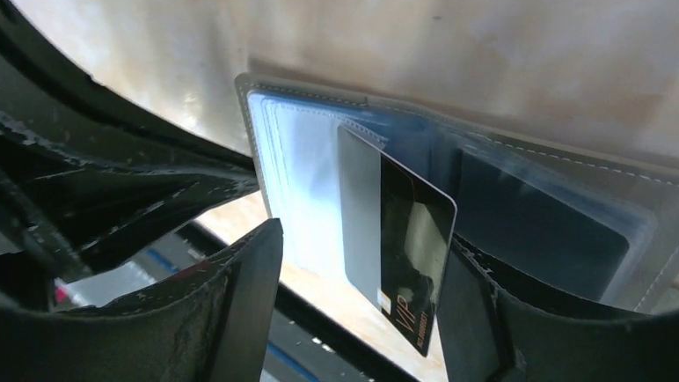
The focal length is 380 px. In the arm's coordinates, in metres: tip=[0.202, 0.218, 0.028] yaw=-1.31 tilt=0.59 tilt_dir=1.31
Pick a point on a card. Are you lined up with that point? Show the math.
Card: pixel (415, 241)
Where the gripper would land: (354, 225)
Gap right in the image: about 0.028 m
Gap up in the image: about 0.013 m, after correcting for the viewing angle (in raw pixels, the point is below the landing spot)
Image right, in the arm's axes = (cos(yaw), sin(yaw)) = (cos(-1.31), sin(-1.31)) = (0.258, -0.966)
Image up, in the arm's axes = (-sin(yaw), cos(yaw)) = (0.966, 0.258)
Move = gap right * image right + gap up * image up = 0.028 * (0.258, -0.966) + 0.013 * (0.966, 0.258) = (0.020, -0.024) m
New position = tip + move = (0.202, 0.218) + (0.020, -0.024) = (0.222, 0.194) m
Length of the move = sqrt(0.020^2 + (-0.024)^2) = 0.031 m
Lined up (within 0.02 m)? 0.031 >= 0.02, so no
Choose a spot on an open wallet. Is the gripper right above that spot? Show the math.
Open wallet: pixel (672, 190)
Where the gripper would land: (354, 225)
Gap right in the image: about 0.090 m
Gap up in the image: about 0.041 m
Image right, in the arm's axes = (cos(yaw), sin(yaw)) = (cos(-1.31), sin(-1.31)) = (0.258, -0.966)
Image up, in the arm's axes = (-sin(yaw), cos(yaw)) = (0.966, 0.258)
Move = gap right * image right + gap up * image up = 0.090 * (0.258, -0.966) + 0.041 * (0.966, 0.258) = (0.063, -0.076) m
New position = tip + move = (0.202, 0.218) + (0.063, -0.076) = (0.265, 0.142) m
Length of the move = sqrt(0.063^2 + (-0.076)^2) = 0.099 m
Lined up (within 0.02 m)? 0.099 >= 0.02, so no
